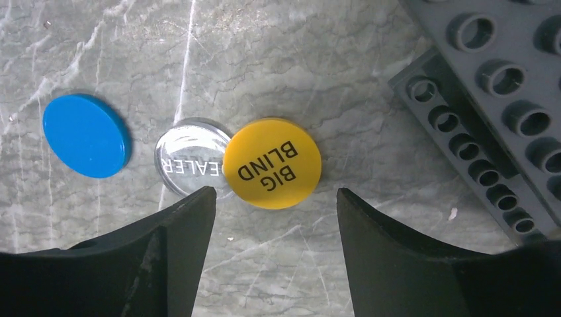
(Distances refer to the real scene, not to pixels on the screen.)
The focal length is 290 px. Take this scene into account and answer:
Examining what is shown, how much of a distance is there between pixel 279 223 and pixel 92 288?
0.12 m

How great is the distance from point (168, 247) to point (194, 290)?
0.04 meters

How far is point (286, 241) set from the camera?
176 millimetres

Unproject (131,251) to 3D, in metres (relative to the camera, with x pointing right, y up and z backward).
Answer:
(-0.039, -0.024, -0.071)

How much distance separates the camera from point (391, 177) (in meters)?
0.15

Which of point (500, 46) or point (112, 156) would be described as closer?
point (500, 46)

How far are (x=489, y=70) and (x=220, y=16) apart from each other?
0.11 meters

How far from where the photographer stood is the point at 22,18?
0.14 meters

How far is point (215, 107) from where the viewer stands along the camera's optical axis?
146mm

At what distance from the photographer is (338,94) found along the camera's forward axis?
0.13 meters

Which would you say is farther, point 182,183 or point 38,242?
point 38,242

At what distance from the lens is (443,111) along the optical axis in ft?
0.35

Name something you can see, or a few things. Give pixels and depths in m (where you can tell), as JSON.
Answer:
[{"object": "clear DEALER disc", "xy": [188, 163]}, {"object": "blue disc", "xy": [86, 135], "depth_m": 0.160}, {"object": "yellow BIG BLIND disc", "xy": [272, 163], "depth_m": 0.145}]

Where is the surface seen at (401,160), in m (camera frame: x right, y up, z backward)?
(0.058, -0.002, -0.143)

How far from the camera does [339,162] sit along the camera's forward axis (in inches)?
5.85

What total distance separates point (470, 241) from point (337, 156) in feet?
0.29

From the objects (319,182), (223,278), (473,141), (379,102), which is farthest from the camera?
(223,278)

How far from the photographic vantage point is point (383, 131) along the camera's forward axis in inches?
5.44
